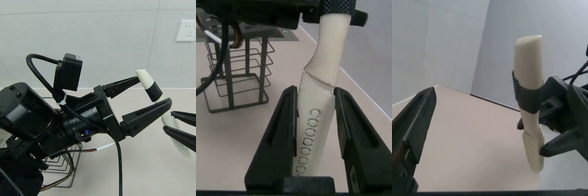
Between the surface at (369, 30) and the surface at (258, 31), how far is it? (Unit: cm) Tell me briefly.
I get 42.9 centimetres.
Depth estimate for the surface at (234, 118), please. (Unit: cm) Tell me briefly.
Depth: 45.9 centimetres.
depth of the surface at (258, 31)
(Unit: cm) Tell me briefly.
Maybe 36.0 centimetres.
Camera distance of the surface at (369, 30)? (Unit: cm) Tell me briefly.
Estimated at 60.9 centimetres.
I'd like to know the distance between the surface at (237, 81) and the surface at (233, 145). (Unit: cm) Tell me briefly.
Looks like 20.6 centimetres.
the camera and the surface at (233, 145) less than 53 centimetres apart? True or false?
true
